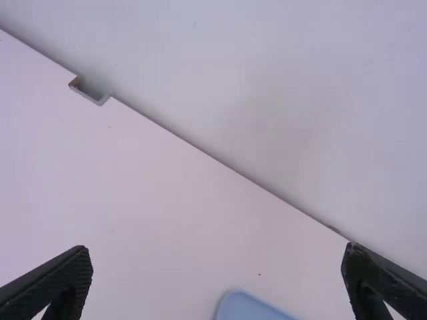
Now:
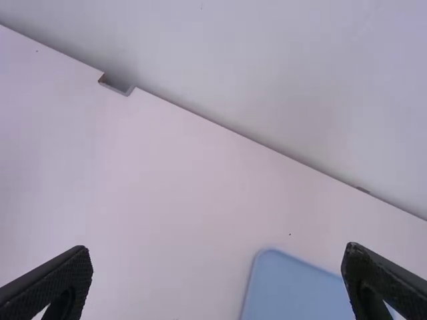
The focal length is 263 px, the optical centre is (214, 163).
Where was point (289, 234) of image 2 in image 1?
[259, 274]
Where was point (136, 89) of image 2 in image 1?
[111, 98]
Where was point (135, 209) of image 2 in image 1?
[93, 237]
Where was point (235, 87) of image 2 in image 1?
[219, 112]
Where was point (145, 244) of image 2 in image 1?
[99, 279]
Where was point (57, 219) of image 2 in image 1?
out of view
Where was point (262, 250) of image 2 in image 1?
[229, 291]
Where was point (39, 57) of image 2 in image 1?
[0, 48]
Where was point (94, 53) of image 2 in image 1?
[69, 53]
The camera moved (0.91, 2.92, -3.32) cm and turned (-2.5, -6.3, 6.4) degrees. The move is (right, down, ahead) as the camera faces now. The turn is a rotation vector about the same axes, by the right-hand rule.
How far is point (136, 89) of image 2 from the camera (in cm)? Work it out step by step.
In image 1: (111, 98)
Lens distortion: small
Without the rotation = (111, 98) rotated by (2.5, 6.3, -6.4) degrees = (135, 98)
Shift in y = 98 − 89 = 9 px, too small to triangulate
Depth ≈ 51.8 cm
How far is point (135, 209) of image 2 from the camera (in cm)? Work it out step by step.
In image 1: (93, 237)
Lens distortion: small
Without the rotation = (93, 237) rotated by (2.5, 6.3, -6.4) degrees = (135, 233)
Shift in y = 233 − 209 = 24 px
Pixels from centre = 233 − 163 = 70 px
Depth = (focal length × move down − pixels from centre × move ahead) / shift = (263 × 2.92 − 70 × (-3.32)) / 24 = (767.96 − (-232.4)) / 24 = 1000.36 / 24 = 41.7 cm
